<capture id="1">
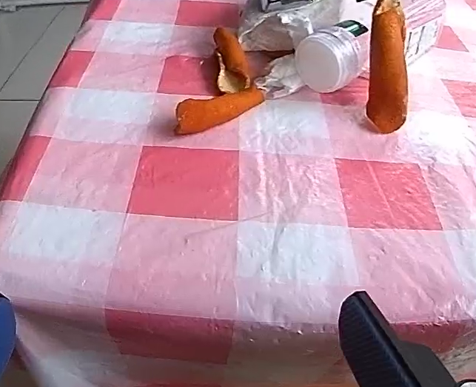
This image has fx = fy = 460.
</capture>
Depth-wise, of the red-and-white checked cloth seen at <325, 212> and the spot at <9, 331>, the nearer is the spot at <9, 331>.
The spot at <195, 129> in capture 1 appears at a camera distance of 27 cm.
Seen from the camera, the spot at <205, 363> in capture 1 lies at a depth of 23 cm.
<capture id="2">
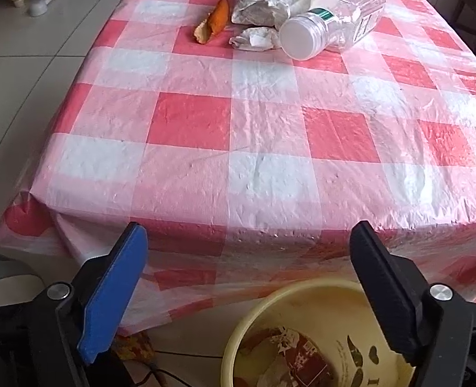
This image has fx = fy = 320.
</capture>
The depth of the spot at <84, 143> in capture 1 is 26 cm.
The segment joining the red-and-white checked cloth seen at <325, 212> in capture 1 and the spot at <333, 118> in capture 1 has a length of 9 cm.
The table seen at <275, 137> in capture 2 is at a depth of 23 cm.
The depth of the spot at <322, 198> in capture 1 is 24 cm.
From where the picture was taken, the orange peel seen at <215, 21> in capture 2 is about 28 cm away.
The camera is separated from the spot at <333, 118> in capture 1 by 30 cm.
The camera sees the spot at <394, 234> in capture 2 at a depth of 20 cm.
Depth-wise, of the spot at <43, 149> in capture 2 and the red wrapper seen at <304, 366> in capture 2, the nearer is the spot at <43, 149> in capture 2.
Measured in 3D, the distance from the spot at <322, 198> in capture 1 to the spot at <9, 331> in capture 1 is 18 cm.
